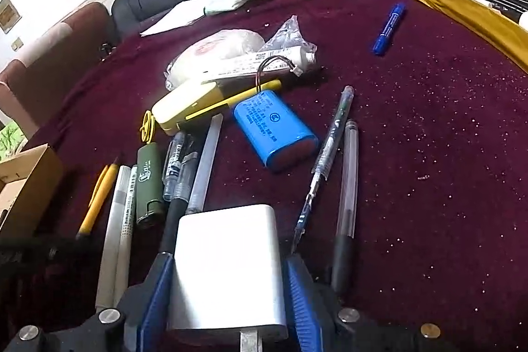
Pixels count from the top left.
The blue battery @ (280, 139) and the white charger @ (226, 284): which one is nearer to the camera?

The white charger, I think.

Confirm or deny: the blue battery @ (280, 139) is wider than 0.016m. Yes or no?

Yes.

